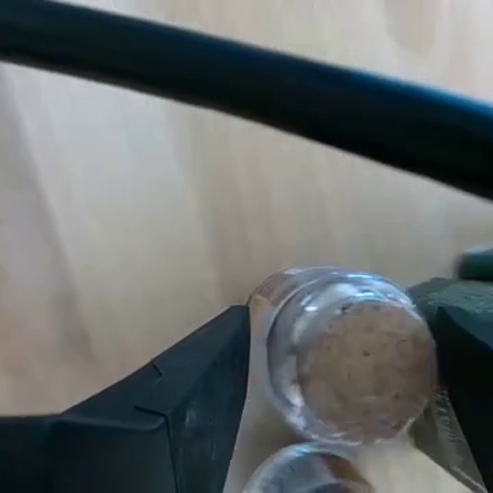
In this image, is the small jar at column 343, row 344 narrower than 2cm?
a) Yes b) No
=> b
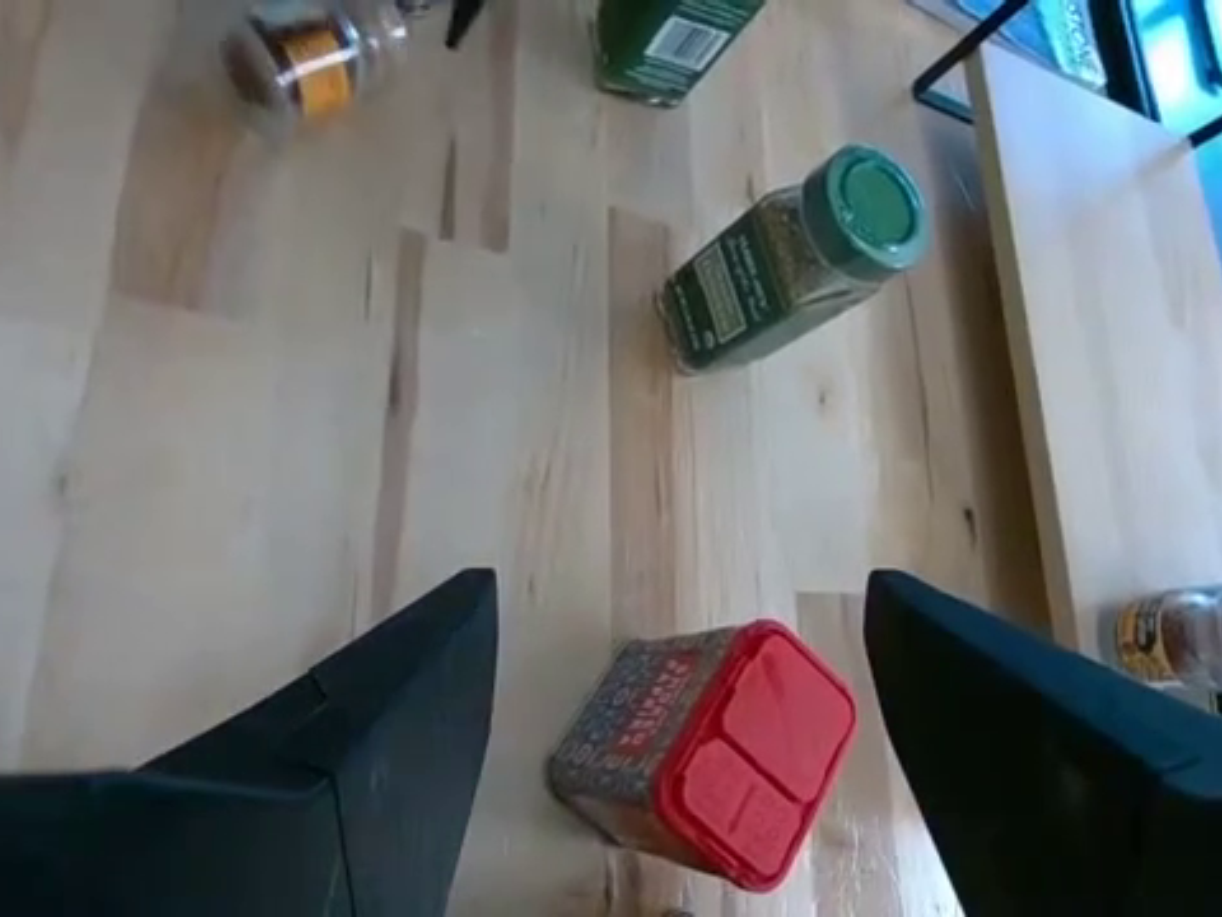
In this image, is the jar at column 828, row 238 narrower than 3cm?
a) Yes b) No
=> b
